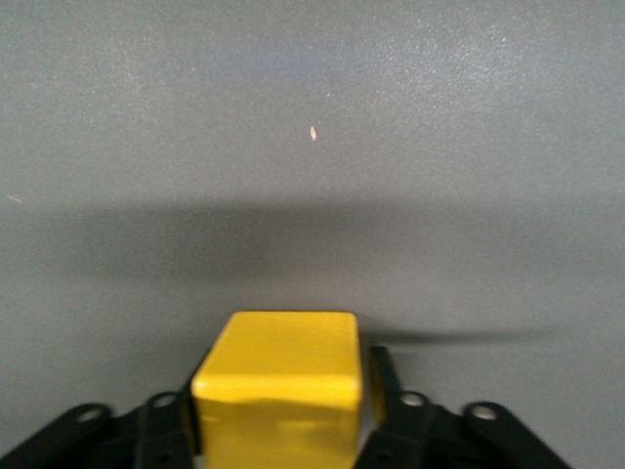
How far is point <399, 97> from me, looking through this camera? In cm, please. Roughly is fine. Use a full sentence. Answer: Point <399, 97> sits 14 cm from the camera.
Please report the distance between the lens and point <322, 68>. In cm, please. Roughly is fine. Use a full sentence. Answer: Point <322, 68> appears at a camera distance of 14 cm.
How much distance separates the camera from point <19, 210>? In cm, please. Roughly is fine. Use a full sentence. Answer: The range from the camera to point <19, 210> is 15 cm.
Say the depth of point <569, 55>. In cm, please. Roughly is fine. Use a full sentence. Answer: Judging by eye, point <569, 55> is 13 cm from the camera.
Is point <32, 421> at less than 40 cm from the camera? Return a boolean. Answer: True
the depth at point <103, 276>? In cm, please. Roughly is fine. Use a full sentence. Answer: Measured from the camera, point <103, 276> is 16 cm away.
